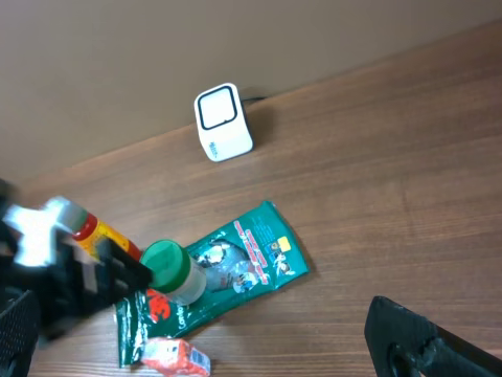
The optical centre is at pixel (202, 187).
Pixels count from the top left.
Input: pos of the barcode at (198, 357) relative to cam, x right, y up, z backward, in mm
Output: (-5, -198, -395)
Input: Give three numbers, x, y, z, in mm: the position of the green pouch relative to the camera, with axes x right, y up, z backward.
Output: (65, -95, -470)
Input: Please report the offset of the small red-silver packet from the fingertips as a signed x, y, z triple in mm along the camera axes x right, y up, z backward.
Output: (-33, -150, -277)
